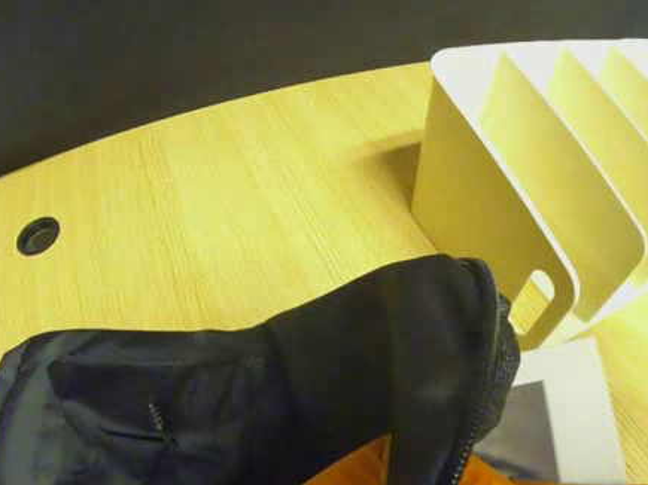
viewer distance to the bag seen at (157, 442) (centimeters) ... 28
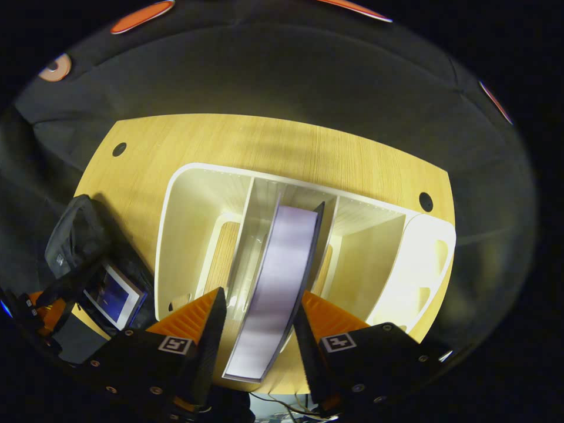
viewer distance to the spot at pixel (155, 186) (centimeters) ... 35
